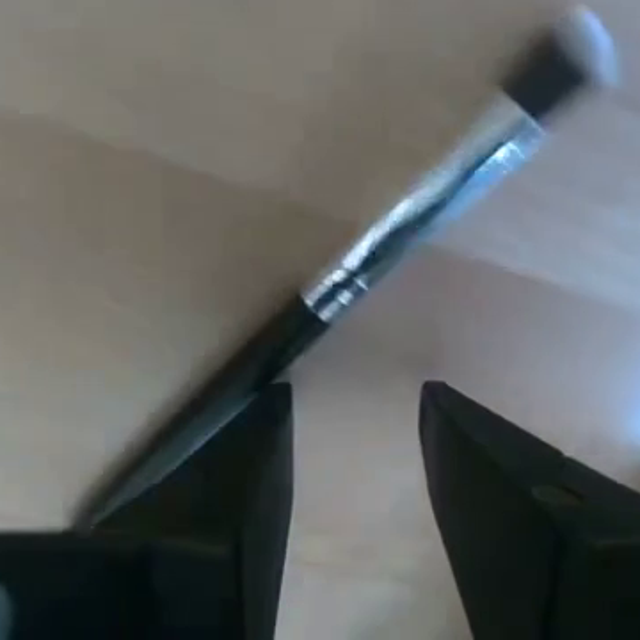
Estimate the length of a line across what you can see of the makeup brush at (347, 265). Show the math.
Actual span ≈ 13.1 cm
Endpoints: (92, 495), (607, 33)
Span in the image = √((607 − 92)² + (495 − 33)²) = 692 px
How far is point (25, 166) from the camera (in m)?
0.09
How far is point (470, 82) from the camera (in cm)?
8.2
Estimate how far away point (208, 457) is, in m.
0.07
